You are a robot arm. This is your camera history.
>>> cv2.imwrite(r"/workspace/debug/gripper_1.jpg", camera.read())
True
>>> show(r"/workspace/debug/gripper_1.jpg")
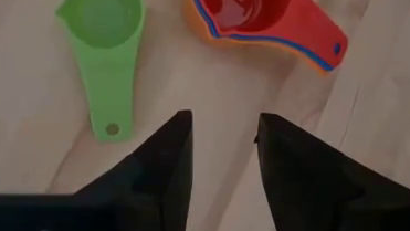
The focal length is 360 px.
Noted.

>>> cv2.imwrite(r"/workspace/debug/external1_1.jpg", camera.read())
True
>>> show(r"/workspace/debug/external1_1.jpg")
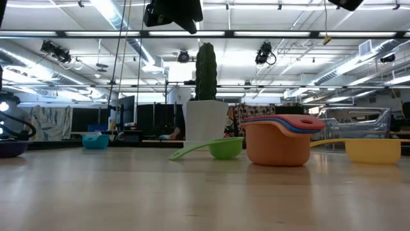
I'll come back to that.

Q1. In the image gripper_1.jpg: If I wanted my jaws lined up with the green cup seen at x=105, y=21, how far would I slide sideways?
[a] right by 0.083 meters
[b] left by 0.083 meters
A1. [b] left by 0.083 meters

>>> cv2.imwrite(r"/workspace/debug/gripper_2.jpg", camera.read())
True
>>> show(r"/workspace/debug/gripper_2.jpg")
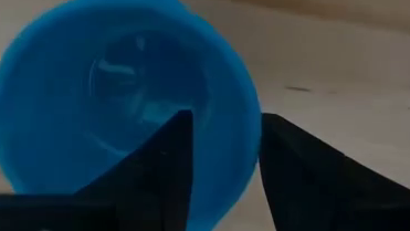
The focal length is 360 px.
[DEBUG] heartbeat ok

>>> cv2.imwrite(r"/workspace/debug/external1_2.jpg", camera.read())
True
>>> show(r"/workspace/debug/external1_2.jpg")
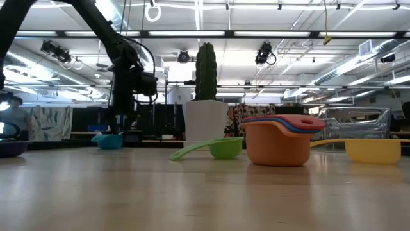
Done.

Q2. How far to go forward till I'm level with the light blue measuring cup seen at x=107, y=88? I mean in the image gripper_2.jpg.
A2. 0.022 meters

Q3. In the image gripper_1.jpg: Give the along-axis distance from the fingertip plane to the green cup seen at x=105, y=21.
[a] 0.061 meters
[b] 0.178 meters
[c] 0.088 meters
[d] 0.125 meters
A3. [b] 0.178 meters

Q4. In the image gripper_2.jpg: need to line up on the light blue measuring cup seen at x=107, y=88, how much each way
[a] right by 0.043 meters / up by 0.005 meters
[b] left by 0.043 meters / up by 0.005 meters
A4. [b] left by 0.043 meters / up by 0.005 meters

